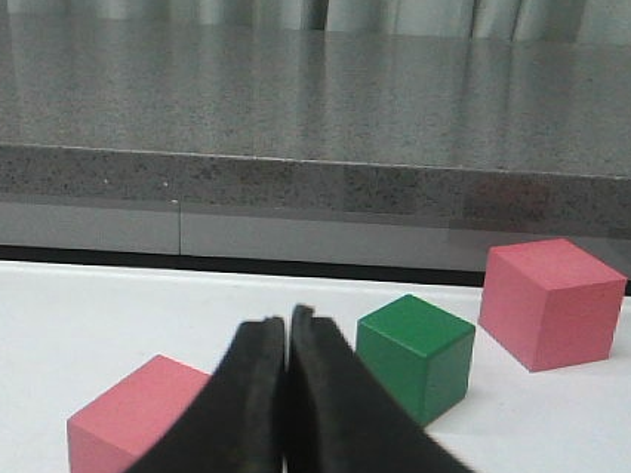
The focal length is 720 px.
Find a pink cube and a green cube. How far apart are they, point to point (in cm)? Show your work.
Pink cube: at (553, 298), depth: about 44.2 cm
Green cube: at (414, 346), depth: about 39.4 cm
Offset across the image: about 9.4 cm
Depth offset = 44.2 - 39.4 = 4.8 cm
Distance = sqrt(offset across the image^2 + depth offset^2) = sqrt(9.4^2 + 4.8^2) = 10.6 cm
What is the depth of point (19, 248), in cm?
58.0
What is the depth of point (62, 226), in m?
0.569
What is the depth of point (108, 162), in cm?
53.5
